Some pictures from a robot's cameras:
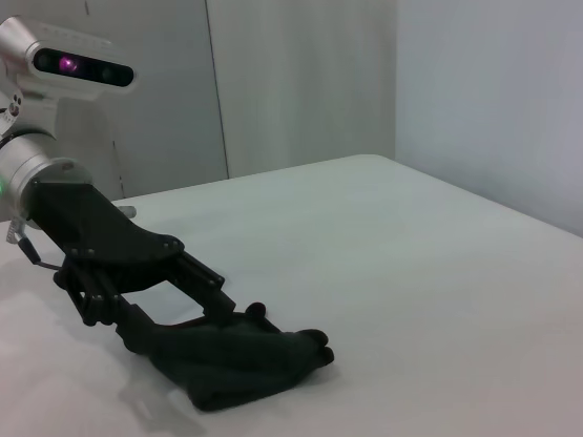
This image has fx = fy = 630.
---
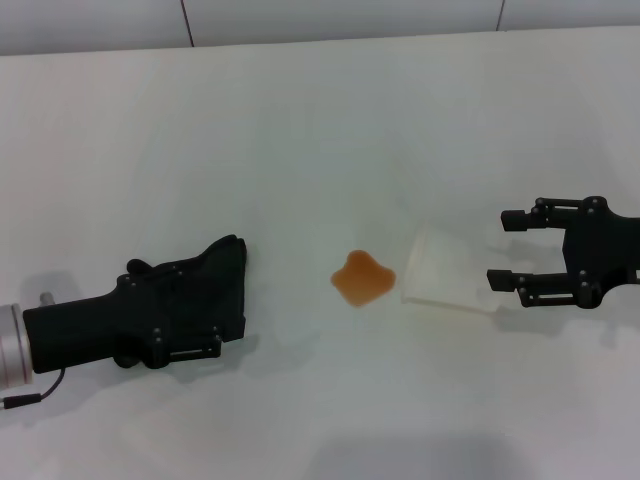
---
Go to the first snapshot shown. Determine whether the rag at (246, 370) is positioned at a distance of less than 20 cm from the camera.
No.
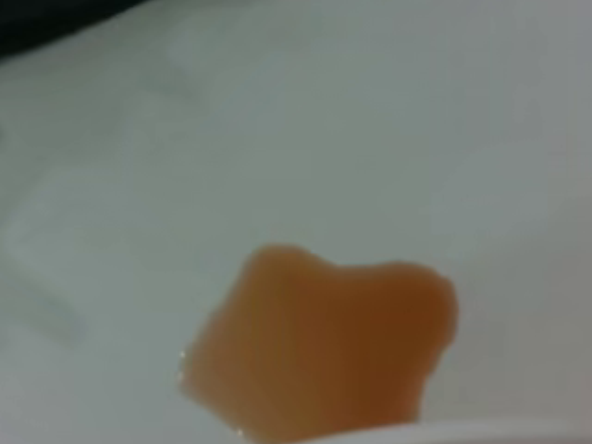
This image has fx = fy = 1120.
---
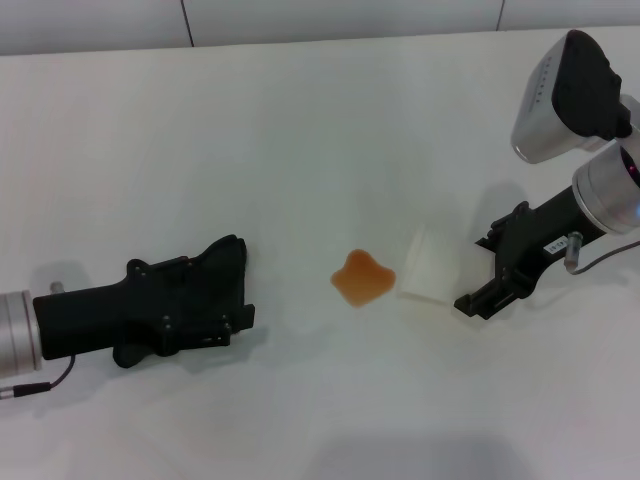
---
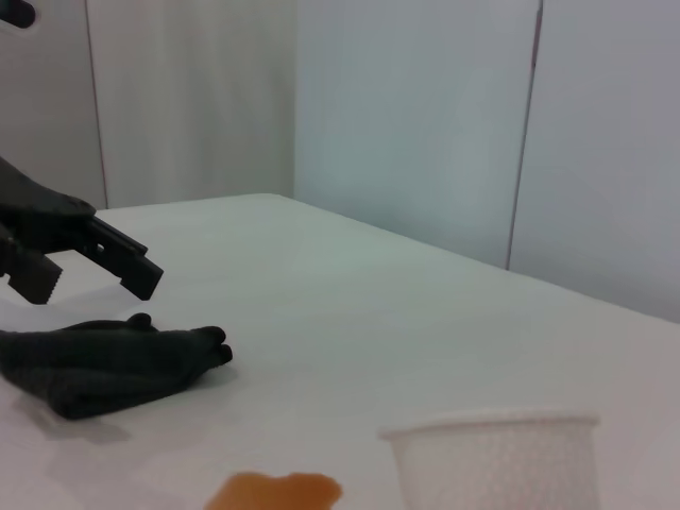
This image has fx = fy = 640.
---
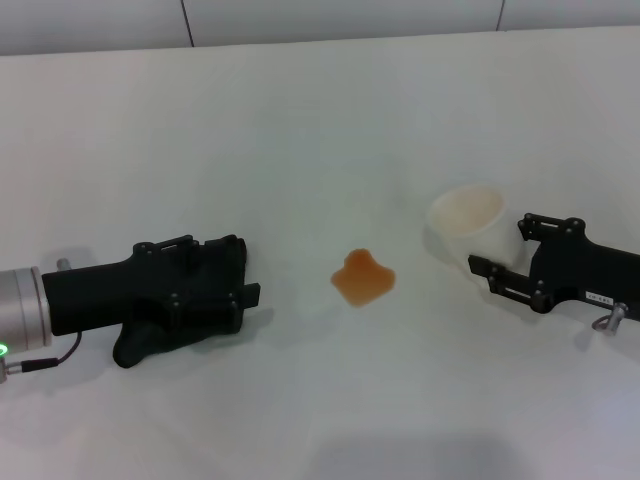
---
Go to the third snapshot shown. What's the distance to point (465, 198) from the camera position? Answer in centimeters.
26.4
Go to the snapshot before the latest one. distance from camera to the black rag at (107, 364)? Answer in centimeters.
35.1
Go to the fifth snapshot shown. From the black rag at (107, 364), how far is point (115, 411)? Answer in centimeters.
2.6
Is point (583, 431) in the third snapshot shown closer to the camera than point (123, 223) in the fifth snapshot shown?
Yes.
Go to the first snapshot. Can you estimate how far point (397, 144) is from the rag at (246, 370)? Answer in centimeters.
56.9
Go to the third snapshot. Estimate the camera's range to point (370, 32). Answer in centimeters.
29.0
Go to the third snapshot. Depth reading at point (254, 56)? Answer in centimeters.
28.8
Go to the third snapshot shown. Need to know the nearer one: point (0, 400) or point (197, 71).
point (0, 400)
